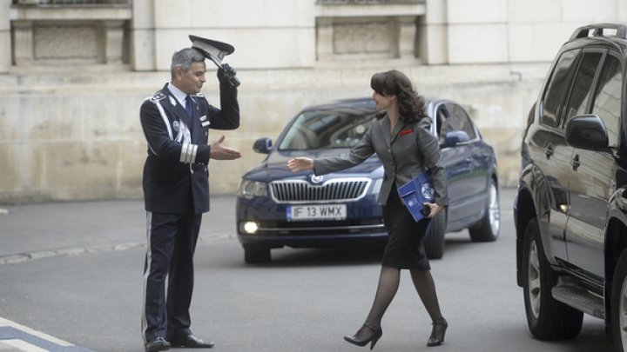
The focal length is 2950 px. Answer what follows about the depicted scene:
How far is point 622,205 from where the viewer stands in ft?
46.5

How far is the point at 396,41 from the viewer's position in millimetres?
46344

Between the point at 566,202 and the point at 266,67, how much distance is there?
27861 millimetres

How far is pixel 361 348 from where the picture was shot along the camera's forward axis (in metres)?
18.3

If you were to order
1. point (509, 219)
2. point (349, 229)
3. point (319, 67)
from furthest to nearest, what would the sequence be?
point (319, 67)
point (509, 219)
point (349, 229)

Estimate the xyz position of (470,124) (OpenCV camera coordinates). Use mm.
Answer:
(1728, -565, 32406)

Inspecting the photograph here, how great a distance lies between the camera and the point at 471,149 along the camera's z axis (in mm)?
30984

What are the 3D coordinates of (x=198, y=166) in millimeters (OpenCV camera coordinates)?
(-697, -58, 17937)

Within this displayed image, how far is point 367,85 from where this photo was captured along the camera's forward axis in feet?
147

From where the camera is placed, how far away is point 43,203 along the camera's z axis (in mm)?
42344

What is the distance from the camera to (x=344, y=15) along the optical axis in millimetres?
45281

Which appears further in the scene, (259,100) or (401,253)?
(259,100)

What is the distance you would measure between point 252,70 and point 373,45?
9.25 feet

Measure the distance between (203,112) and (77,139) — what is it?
2456cm

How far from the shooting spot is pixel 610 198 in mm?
14781

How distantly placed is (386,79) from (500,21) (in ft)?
92.6

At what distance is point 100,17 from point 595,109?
27.5 metres

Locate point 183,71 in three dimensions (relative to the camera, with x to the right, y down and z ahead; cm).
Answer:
(-79, -63, 1781)

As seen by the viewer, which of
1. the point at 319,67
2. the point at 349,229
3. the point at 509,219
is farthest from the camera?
the point at 319,67

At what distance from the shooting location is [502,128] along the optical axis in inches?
1797

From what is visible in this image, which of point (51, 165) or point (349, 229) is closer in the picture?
point (349, 229)

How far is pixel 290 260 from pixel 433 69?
16.9 meters

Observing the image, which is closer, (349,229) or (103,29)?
(349,229)
